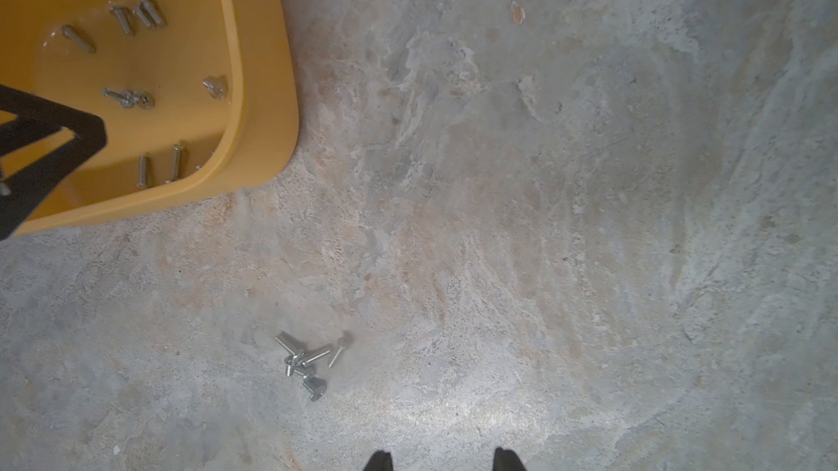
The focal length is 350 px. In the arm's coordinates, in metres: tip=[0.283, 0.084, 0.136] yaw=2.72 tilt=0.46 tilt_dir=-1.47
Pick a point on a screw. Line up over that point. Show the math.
Screw: pixel (70, 33)
Going straight down, the gripper lands at: (494, 339)
Gap right in the image ≈ -0.318 m
Gap up in the image ≈ 0.203 m
Image right, in the arm's axes = (cos(yaw), sin(yaw)) = (cos(2.72), sin(2.72)) = (-0.912, 0.409)
Image up, in the arm's axes = (-sin(yaw), cos(yaw)) = (-0.409, -0.912)
Move = gap right · image right + gap up · image up = -0.318 · (-0.912, 0.409) + 0.203 · (-0.409, -0.912) = (0.207, -0.315) m
Goal = tip + move = (0.283, 0.084) + (0.207, -0.315) = (0.490, -0.231) m
Distance to move = √(0.207² + (-0.315)²) = 0.377 m
Lined up to begin with (within 0.02 m)? 0.377 ≥ 0.02, so no
